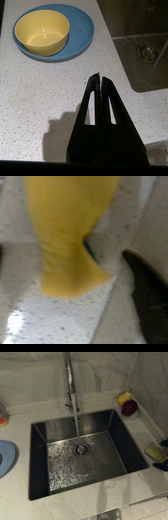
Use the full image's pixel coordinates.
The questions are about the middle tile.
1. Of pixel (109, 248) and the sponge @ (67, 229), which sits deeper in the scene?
pixel (109, 248)
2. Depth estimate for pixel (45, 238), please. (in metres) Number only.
0.12
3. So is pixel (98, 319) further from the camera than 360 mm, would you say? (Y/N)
N
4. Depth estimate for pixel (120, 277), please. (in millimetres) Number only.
148
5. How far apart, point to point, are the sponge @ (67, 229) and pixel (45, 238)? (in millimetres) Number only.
15
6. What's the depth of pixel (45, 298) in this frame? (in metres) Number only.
0.14
